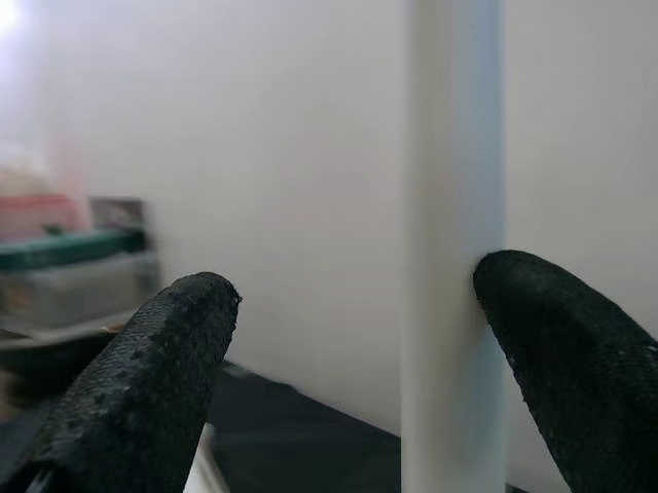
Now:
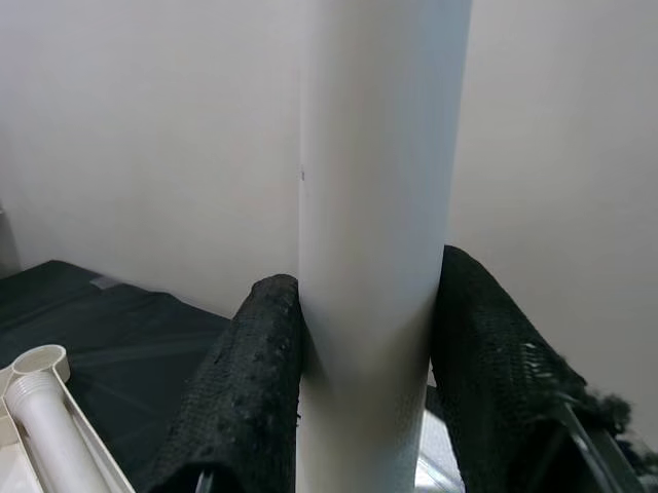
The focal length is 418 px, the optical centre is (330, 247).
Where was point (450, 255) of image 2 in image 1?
on the gripper
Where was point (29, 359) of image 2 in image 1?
hidden
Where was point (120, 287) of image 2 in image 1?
[249, 376]
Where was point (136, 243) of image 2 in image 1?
[267, 339]
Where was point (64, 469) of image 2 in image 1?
out of view
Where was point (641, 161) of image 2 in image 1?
out of view
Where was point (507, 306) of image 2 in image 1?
on the gripper
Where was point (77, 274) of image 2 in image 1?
[217, 363]
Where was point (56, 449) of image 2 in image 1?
out of view
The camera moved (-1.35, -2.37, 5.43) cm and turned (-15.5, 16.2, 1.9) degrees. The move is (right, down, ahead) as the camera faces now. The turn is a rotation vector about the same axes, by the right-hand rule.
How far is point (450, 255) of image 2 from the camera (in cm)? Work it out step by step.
In image 1: it moves with the camera, so can't triangulate
Depth by eye ≈ 8.6 cm
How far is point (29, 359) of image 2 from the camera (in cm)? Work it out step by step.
In image 1: hidden, so can't triangulate
Depth by eye ≈ 45.6 cm
